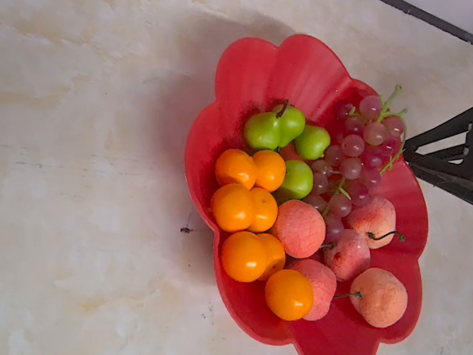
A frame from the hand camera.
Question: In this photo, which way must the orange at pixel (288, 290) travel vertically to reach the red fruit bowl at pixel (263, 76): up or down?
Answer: up

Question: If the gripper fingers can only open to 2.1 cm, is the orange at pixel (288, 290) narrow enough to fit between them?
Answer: no

